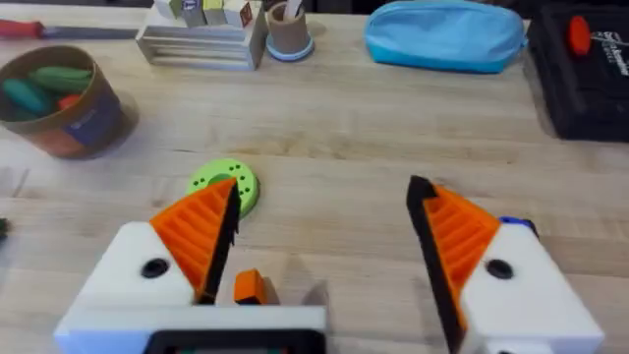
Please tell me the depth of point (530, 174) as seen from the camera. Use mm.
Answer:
480
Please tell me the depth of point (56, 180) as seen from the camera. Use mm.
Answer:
496
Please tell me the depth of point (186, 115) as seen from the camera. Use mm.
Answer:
547
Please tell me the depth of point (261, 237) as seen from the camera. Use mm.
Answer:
448
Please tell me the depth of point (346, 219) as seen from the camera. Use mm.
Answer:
456
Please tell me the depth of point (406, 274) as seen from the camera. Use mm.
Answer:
421
